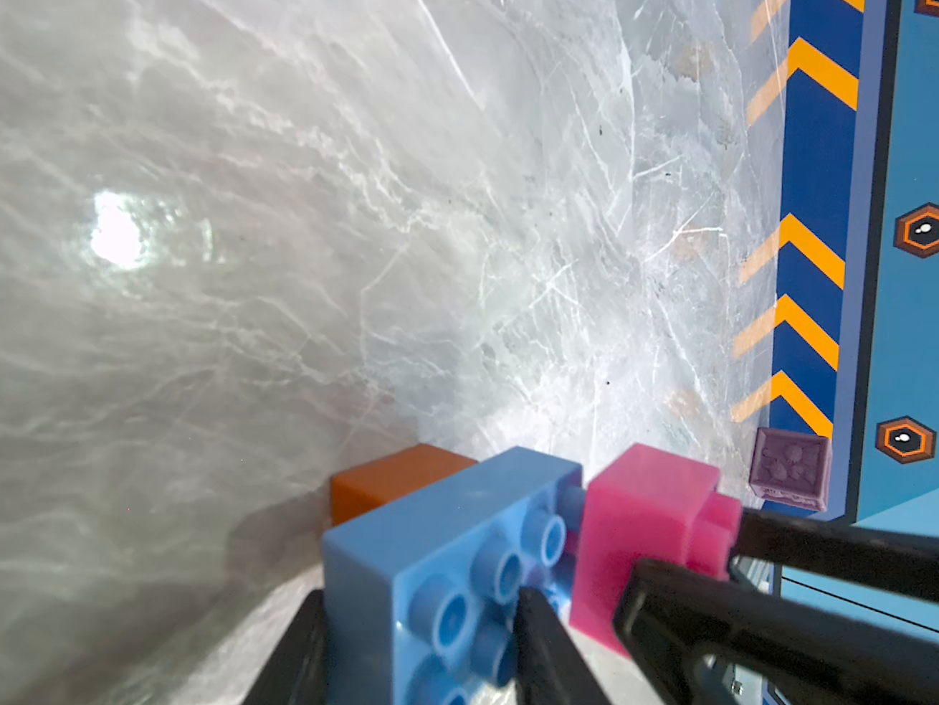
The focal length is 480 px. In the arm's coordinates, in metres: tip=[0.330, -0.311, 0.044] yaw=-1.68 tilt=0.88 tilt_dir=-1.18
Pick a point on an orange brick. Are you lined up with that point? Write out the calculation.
Orange brick: pixel (388, 477)
Going straight down, the gripper lands at: (427, 614)
Error right in the image ≈ 0.007 m (measured parallel to the ground, though from here the point appears left of the landing spot)
Error up in the image ≈ 0.020 m
Image right, in the arm's axes = (cos(yaw), sin(yaw)) = (cos(-1.68), sin(-1.68)) = (-0.109, -0.994)
Image up, in the arm's axes = (-sin(yaw), cos(yaw)) = (0.994, -0.109)
Move = error right · image right + error up · image up = 0.007 · (-0.109, -0.994) + 0.020 · (0.994, -0.109) = (0.019, -0.009) m
Goal = tip + move = (0.330, -0.311) + (0.019, -0.009) = (0.349, -0.320) m
Length of the move = √(0.019² + (-0.009)²) = 0.021 m
Lined up (within 0.02 m)? 0.021 ≥ 0.02, so no
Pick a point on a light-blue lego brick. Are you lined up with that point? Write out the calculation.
Light-blue lego brick: pixel (440, 574)
Going straight down, the gripper lands at: (427, 614)
Error right in the image ≈ -0.009 m (measured parallel to the ground, though from here the point appears right of the landing spot)
Error up in the image ≈ 0.016 m
Image right, in the arm's axes = (cos(yaw), sin(yaw)) = (cos(-1.68), sin(-1.68)) = (-0.109, -0.994)
Image up, in the arm's axes = (-sin(yaw), cos(yaw)) = (0.994, -0.109)
Move = error right · image right + error up · image up = -0.009 · (-0.109, -0.994) + 0.016 · (0.994, -0.109) = (0.017, 0.007) m
Goal = tip + move = (0.330, -0.311) + (0.017, 0.007) = (0.347, -0.304) m
Length of the move = √(0.017² + 0.007²) = 0.018 m
Lined up (within 0.02 m)? 0.018 < 0.02, so yes
